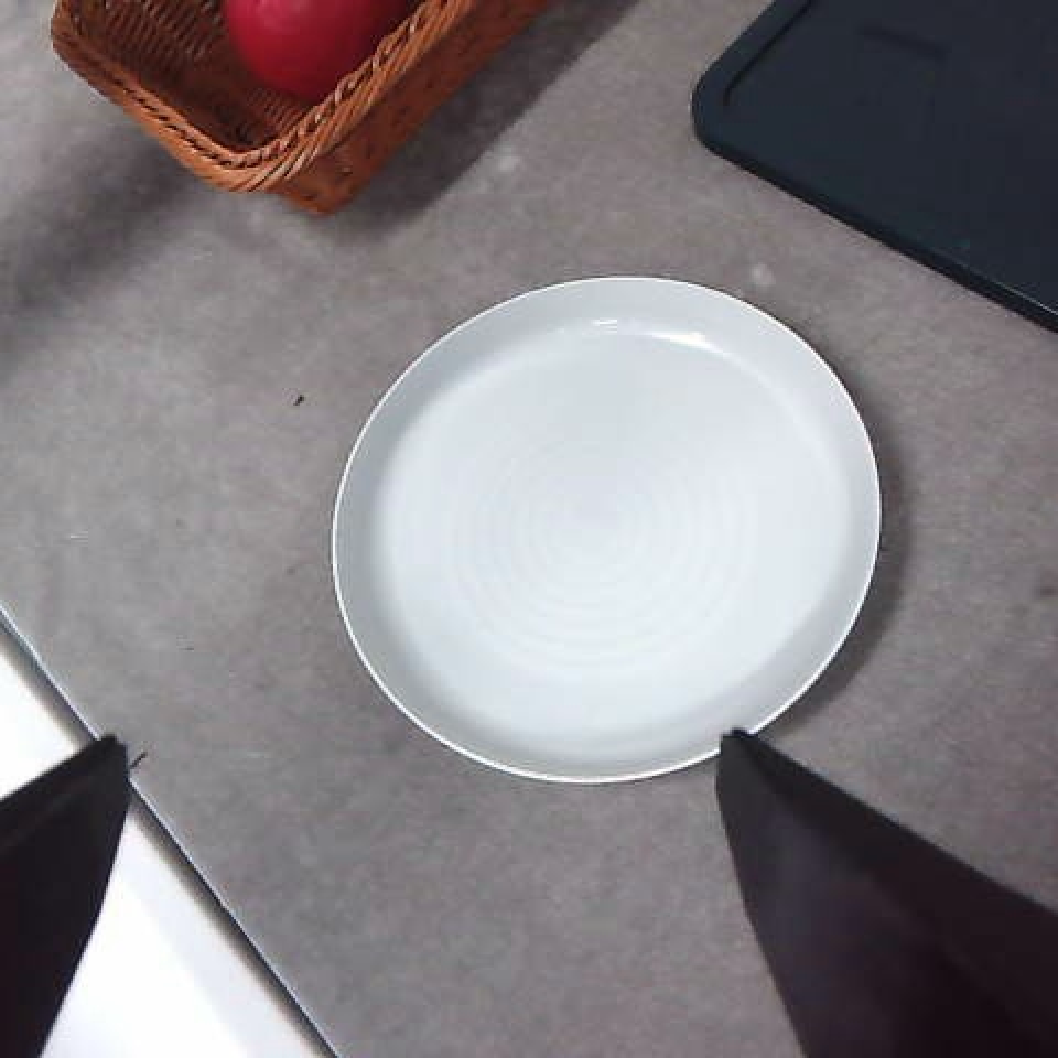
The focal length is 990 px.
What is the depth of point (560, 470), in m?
0.36
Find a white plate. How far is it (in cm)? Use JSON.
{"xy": [609, 525], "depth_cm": 35.0}
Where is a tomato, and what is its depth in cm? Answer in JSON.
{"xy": [300, 36], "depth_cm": 41.8}
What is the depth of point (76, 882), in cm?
10.7
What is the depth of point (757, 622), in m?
0.32
